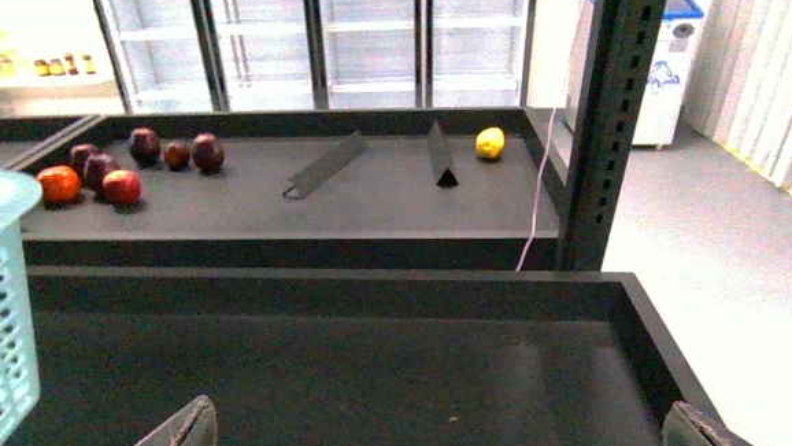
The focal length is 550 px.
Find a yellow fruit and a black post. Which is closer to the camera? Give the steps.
Yellow fruit: pixel (489, 142), depth ≈ 131.9 cm
Black post: pixel (614, 114), depth ≈ 66.0 cm
Compare the depths: 66.0 < 131.9
Closer: black post
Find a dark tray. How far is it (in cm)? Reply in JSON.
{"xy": [369, 416], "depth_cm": 65.0}
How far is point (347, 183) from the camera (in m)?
1.246
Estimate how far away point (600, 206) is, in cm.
73.6
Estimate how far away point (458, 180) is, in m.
1.231
